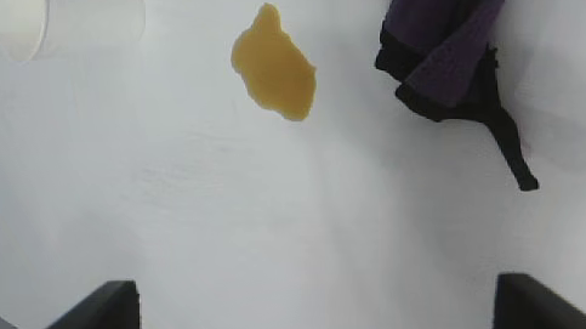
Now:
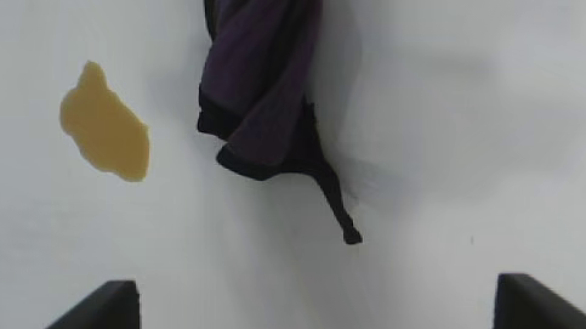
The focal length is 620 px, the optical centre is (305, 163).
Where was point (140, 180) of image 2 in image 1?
[301, 119]
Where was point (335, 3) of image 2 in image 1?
out of view
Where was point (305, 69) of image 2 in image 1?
[496, 11]
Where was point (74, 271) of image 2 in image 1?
[228, 203]
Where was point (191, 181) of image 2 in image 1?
[353, 124]
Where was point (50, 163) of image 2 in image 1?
[216, 100]
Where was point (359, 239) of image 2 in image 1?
[535, 186]
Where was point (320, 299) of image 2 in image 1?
[477, 249]
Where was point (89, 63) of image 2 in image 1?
[265, 5]
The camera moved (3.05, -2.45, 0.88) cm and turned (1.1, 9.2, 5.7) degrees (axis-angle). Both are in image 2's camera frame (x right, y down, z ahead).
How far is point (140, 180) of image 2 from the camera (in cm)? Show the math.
Match in image 1: (301, 119)
Lens distortion: small
Without the rotation = (301, 119) rotated by (-1.1, -9.2, -5.7) degrees = (197, 136)
Shift in x = 197 − 140 = 57 px
Pixels from centre = 197 − 305 = -108 px
Depth = (focal length × move right − pixels from centre × move ahead) / shift = (620 × 3.05 − (-108) × 0.88) / 57 = (1891 − (-95.04)) / 57 = 1986.04 / 57 = 34.8 cm
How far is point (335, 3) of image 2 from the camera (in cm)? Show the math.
Match in image 1: out of view, so can't triangulate
Estimated depth ≈ 27.1 cm
